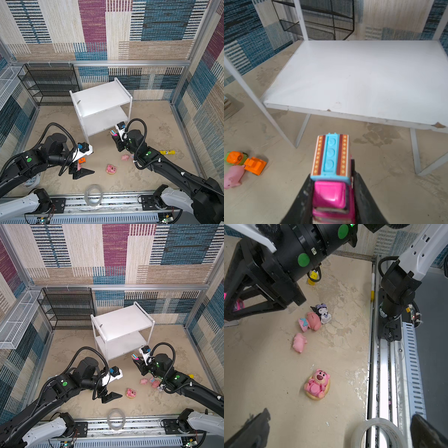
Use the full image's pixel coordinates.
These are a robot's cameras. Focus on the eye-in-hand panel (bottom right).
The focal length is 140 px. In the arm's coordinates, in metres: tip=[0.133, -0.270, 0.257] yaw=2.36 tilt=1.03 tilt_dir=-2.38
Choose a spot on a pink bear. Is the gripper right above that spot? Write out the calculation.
Pink bear: pixel (317, 385)
Spot straight below the gripper: (333, 432)
Error right in the image ~ -0.036 m
Error up in the image ~ 0.084 m
Image right, in the arm's axes = (cos(yaw), sin(yaw)) = (cos(2.36), sin(2.36)) = (-0.710, 0.704)
Image up, in the arm's axes = (-sin(yaw), cos(yaw)) = (-0.704, -0.710)
Move = error right * image right + error up * image up = -0.036 * (-0.710, 0.704) + 0.084 * (-0.704, -0.710) = (-0.034, -0.085) m
Target = tip + move = (0.133, -0.270) + (-0.034, -0.085) = (0.099, -0.355) m
Distance to move = sqrt((-0.034)**2 + (-0.085)**2) = 0.092 m
Lined up (within 0.02 m)? 0.092 >= 0.02, so no
